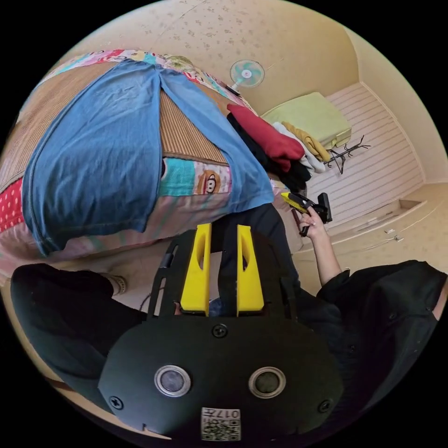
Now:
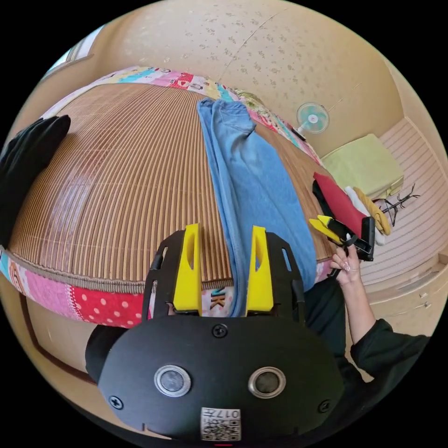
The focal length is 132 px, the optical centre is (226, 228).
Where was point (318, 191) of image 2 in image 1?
[232, 120]
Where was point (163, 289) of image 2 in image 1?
on the gripper
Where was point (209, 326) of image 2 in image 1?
on the gripper
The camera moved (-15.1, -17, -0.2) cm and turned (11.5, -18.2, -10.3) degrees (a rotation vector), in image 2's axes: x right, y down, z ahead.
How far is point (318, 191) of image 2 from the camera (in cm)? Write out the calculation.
Match in image 1: (232, 120)
Lens distortion: too large to triangulate
Depth ≈ 47.1 cm
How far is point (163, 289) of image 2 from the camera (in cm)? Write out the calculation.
Match in image 1: it moves with the camera, so can't triangulate
Depth ≈ 6.7 cm
